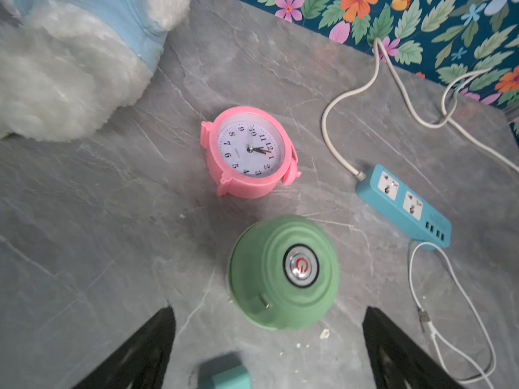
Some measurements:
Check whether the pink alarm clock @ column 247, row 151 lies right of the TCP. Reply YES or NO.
NO

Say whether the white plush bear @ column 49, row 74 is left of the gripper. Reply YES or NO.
YES

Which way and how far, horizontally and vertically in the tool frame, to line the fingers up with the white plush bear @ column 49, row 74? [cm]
14.2 cm to the left; 9.1 cm up

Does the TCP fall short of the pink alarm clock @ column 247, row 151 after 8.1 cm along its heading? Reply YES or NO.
YES

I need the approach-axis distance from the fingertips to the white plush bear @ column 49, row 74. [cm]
9.3 cm

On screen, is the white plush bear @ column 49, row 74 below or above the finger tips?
above

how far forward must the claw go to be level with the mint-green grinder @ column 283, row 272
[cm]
4.7 cm

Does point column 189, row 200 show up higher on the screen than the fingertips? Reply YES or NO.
YES

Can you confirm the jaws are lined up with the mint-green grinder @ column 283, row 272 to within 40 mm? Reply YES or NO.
YES

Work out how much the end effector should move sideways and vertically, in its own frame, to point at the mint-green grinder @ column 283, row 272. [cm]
0.7 cm to the right; 2.2 cm down

